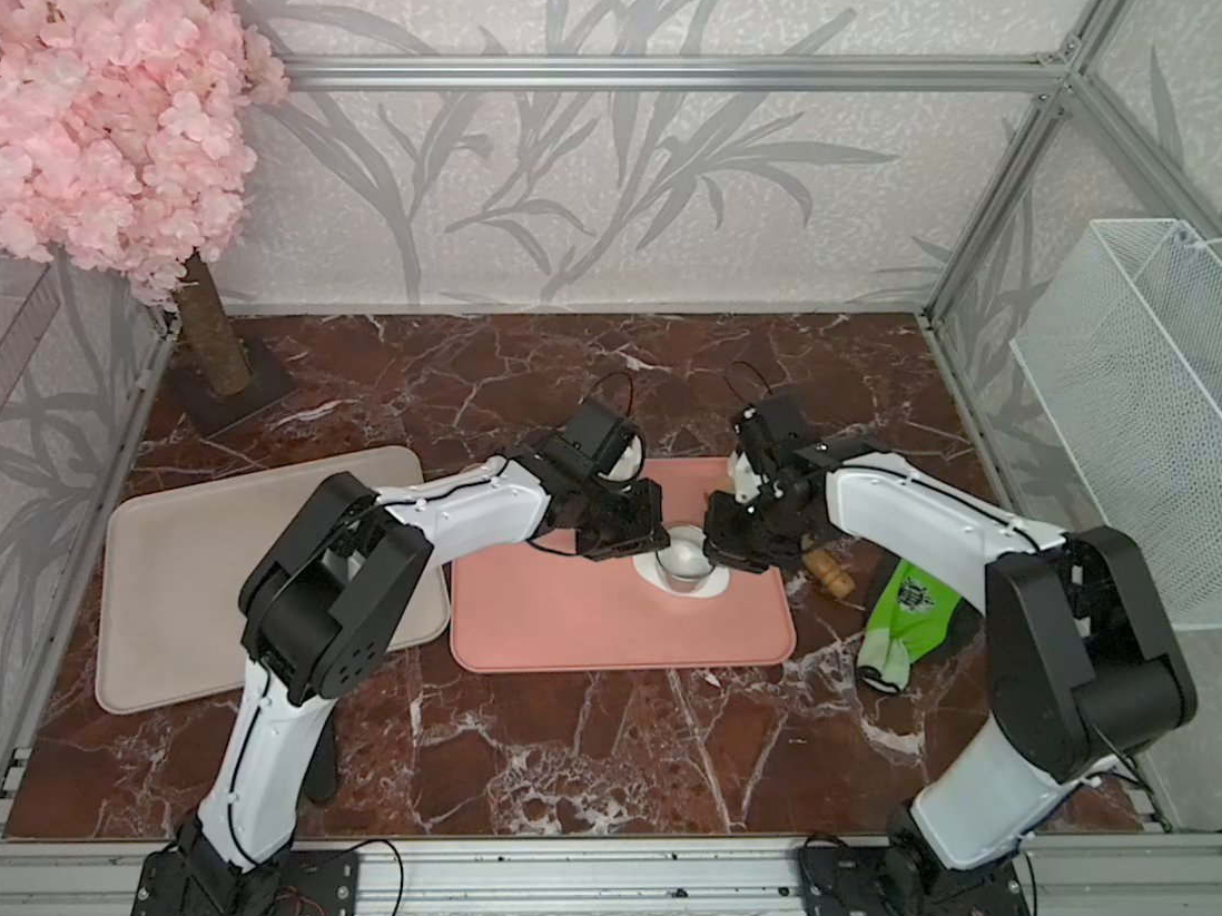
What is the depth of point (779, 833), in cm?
79.3
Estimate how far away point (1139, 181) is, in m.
0.851
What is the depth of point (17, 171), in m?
0.671
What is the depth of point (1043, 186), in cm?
104.3
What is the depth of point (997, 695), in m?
0.507
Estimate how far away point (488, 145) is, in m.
1.065
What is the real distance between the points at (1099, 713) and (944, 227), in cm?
85.8
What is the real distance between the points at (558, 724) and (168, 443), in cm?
62.1
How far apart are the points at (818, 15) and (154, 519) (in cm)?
98.7
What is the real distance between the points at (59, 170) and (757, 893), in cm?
89.8
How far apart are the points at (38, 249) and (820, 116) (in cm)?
89.4
